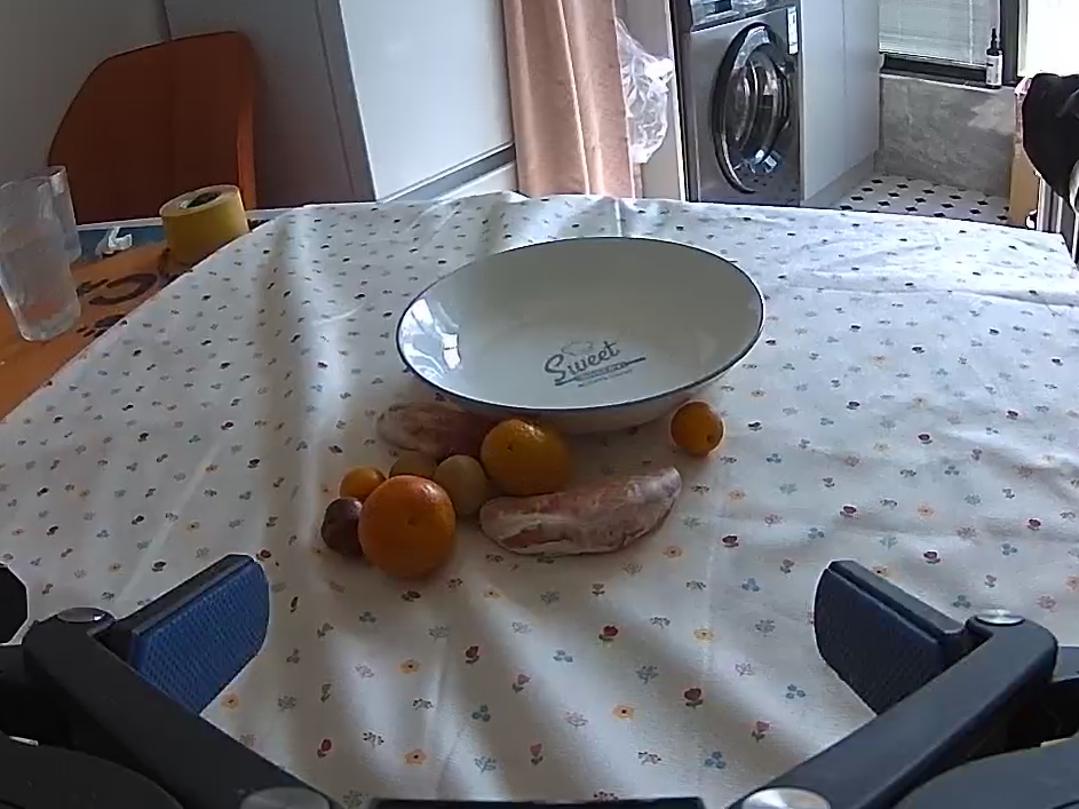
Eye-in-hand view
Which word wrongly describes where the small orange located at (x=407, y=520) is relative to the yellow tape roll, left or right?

Left.

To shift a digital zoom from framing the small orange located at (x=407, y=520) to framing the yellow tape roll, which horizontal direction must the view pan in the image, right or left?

Left.

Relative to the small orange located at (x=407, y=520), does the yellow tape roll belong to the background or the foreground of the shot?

The background.

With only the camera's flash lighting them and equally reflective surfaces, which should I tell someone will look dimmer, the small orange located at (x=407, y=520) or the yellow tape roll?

The yellow tape roll.

